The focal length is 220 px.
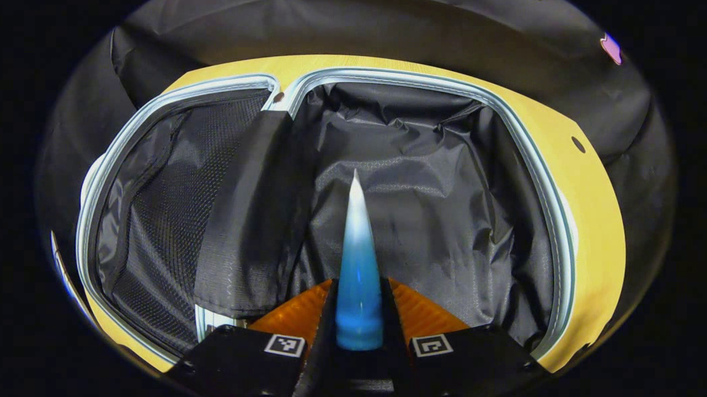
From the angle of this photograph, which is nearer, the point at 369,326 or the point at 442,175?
the point at 369,326

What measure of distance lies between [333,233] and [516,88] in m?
0.538

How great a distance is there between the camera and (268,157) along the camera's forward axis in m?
0.122

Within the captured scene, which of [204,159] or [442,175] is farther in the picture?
[442,175]

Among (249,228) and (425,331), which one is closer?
(425,331)

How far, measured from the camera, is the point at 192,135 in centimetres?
16.2

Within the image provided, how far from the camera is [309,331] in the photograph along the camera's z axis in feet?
0.250

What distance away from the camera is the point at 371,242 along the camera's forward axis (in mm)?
145

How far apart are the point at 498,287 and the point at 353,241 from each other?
0.134 meters

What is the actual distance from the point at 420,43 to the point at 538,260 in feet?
1.384

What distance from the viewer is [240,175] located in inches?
4.57

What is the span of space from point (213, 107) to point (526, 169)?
1.056ft

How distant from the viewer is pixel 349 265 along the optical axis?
13.1 centimetres

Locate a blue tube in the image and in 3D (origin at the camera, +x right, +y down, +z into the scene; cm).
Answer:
(357, 272), at (0.2, 5.3, 12.6)

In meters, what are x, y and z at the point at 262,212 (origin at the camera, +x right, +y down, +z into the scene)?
(-0.052, 0.009, 0.114)

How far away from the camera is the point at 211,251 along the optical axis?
91mm

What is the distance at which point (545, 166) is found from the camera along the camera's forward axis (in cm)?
12.3

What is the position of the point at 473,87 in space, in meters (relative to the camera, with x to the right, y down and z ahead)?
(0.134, -0.142, 0.180)
